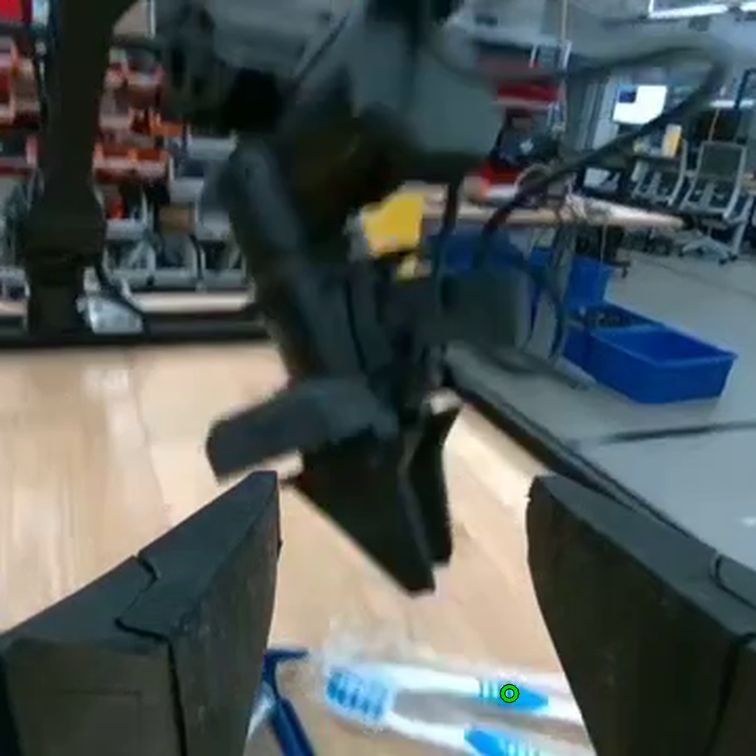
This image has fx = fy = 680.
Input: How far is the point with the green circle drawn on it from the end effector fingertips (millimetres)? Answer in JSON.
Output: {"answer_mm": 256}
